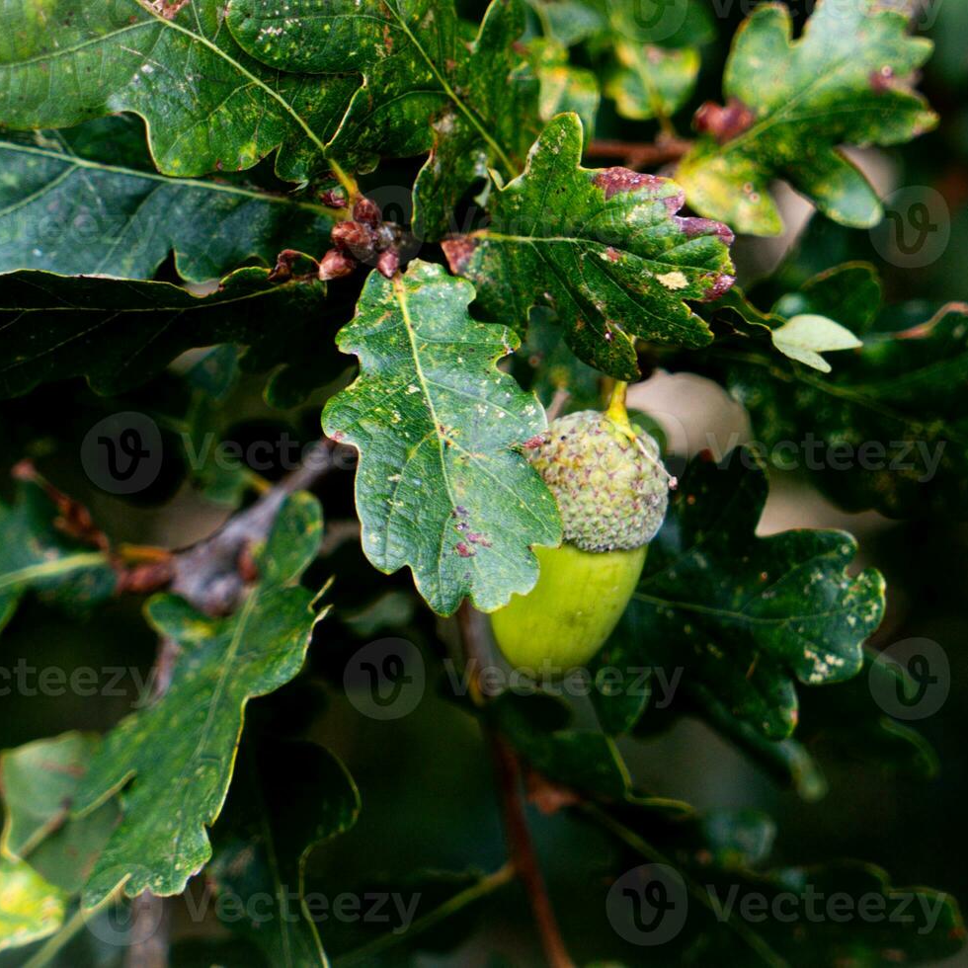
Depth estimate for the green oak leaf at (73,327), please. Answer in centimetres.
15.6cm, roughly.

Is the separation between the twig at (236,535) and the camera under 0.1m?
No

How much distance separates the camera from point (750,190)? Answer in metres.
About 0.194m.

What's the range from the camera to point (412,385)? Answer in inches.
The camera is 5.8in from point (412,385).

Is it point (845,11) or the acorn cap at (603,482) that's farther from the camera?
Point (845,11) sits farther back.

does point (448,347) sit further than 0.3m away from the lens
No

